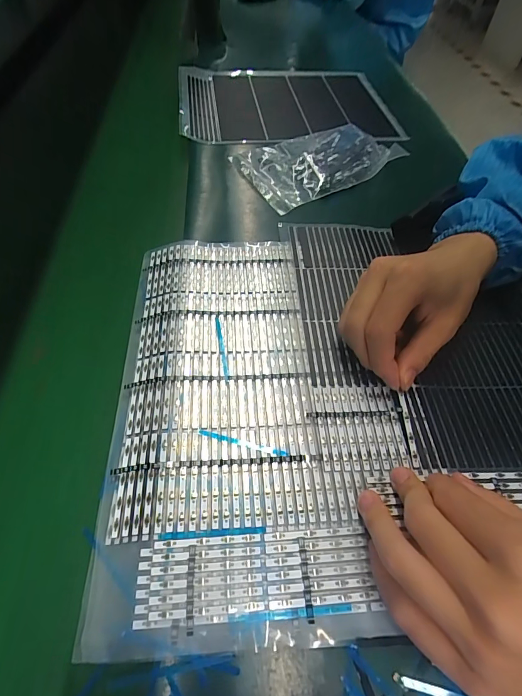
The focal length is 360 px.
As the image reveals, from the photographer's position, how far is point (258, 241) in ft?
1.208

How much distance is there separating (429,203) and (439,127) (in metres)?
0.254

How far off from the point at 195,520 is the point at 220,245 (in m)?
0.247

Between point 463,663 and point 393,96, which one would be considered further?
point 393,96

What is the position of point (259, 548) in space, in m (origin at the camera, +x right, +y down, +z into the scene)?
(-0.001, 0.116, 0.210)

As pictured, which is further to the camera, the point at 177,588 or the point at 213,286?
the point at 213,286

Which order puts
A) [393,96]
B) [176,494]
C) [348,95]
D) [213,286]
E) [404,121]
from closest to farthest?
[176,494]
[213,286]
[404,121]
[348,95]
[393,96]

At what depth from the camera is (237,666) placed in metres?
0.183

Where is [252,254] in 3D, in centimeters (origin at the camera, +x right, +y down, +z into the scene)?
(-0.8, -9.0, 35.1)

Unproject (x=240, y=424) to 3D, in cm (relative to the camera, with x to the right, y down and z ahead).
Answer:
(-1.4, 5.4, 25.4)

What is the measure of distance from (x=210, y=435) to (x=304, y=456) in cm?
6.5

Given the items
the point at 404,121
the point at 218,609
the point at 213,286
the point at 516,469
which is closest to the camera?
the point at 218,609

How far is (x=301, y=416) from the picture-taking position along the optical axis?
258 mm

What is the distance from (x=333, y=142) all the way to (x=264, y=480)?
0.421 m

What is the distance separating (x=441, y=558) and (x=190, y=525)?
0.133 metres

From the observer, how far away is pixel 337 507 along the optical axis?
225 mm

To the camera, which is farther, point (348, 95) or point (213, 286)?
point (348, 95)

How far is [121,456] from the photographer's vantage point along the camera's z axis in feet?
0.795

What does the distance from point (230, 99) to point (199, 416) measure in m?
0.614

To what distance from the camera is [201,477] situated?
9.06 inches

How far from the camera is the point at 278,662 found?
185 millimetres

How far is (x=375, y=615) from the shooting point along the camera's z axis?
0.643ft

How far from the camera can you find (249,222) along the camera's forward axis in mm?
384
